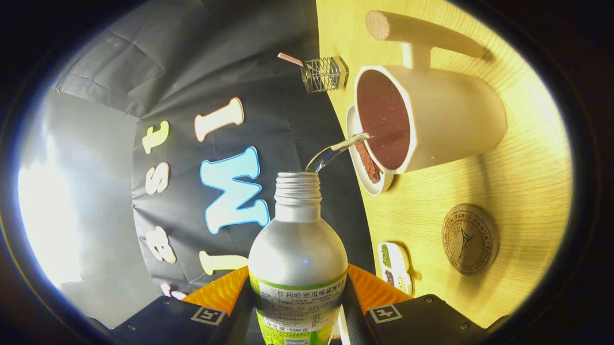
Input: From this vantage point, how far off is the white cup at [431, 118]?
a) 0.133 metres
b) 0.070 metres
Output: b
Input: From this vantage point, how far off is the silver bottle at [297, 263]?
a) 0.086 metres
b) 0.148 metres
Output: a
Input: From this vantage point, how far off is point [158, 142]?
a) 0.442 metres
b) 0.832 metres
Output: b
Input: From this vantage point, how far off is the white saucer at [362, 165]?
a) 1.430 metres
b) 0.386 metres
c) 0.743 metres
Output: b
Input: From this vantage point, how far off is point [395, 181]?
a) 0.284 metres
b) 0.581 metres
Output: a
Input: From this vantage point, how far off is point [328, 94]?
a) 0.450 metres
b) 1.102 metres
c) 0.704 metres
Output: c
